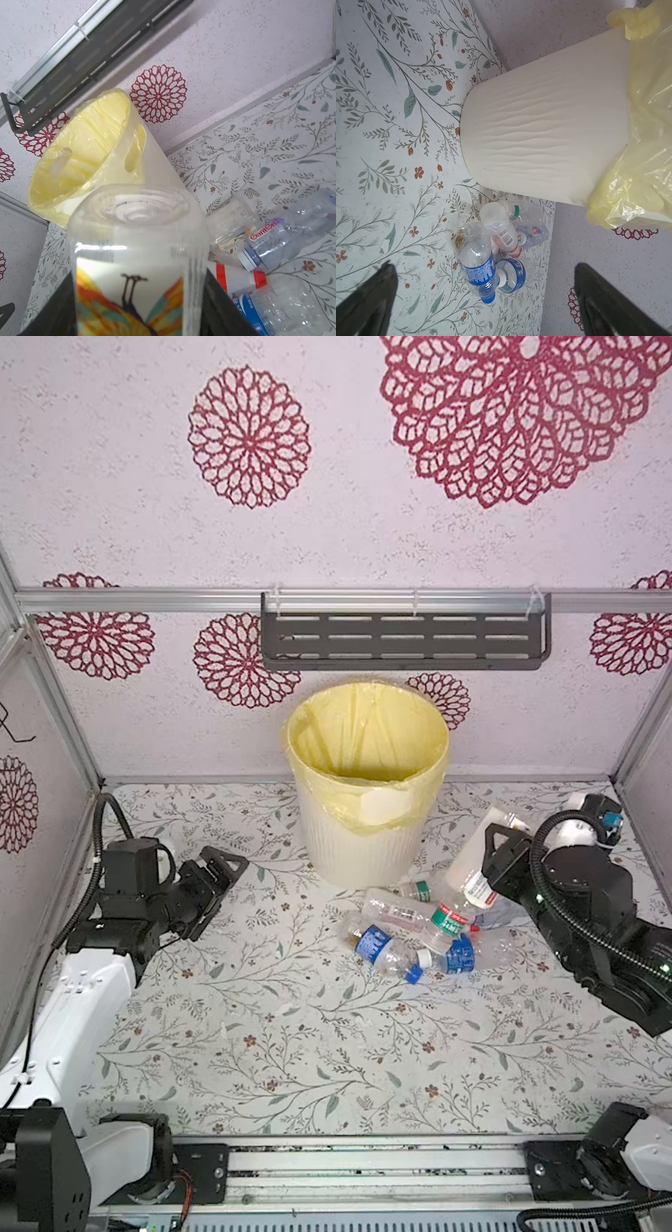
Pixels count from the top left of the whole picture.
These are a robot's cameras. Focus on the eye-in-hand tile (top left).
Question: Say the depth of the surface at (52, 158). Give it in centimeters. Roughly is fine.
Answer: 41 cm

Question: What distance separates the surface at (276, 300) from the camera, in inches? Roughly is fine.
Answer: 13 in

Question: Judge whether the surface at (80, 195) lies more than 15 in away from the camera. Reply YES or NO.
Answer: NO

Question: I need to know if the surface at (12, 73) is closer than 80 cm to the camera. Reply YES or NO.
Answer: YES

